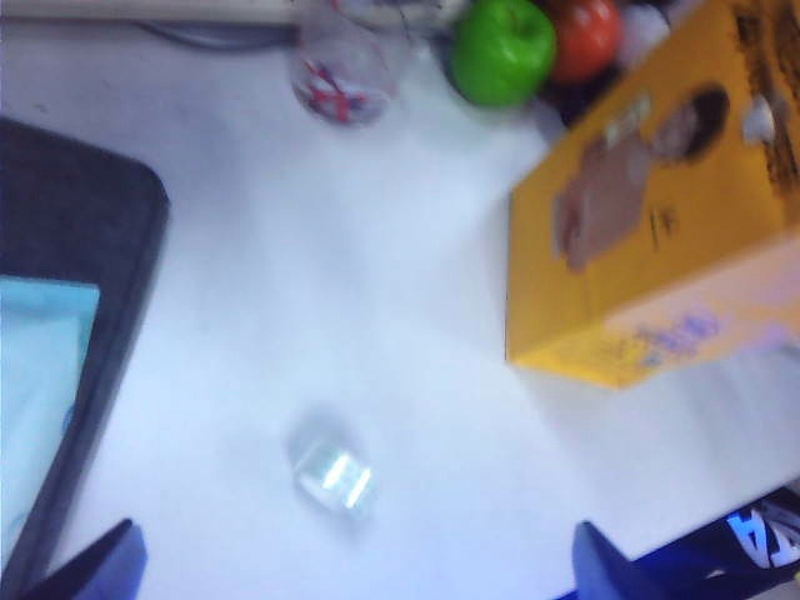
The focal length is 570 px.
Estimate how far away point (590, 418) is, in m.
0.409
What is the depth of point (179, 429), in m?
0.305
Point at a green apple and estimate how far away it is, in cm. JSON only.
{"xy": [504, 46], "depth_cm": 42.1}
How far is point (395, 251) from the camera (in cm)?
39.5
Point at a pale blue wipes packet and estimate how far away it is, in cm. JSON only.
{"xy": [45, 315], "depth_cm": 24.9}
